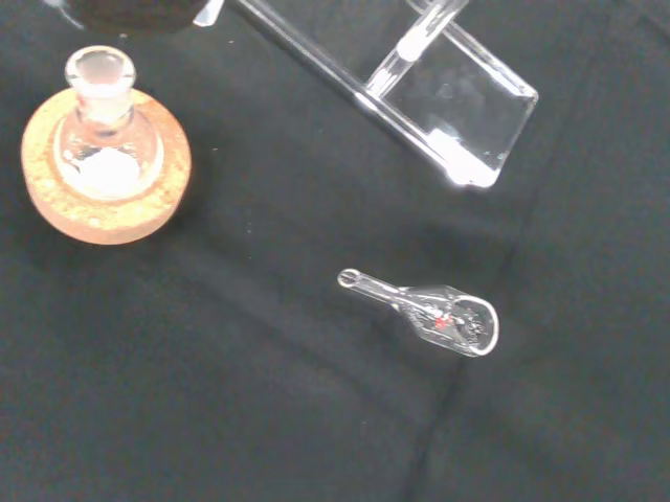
Question: Taking the surface at (20,158) as the reference, how far behind it is the surface at (424,187) in depth (mm)? Number only.
Answer: 92

Question: which is nearer, the surface at (460,87) or the surface at (218,272)
Answer: surface at (218,272)

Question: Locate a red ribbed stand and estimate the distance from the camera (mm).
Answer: not in view

Question: Give a pixel on a flask, and its distance along the optical axis in mm.
Answer: (104,157), 308 millimetres

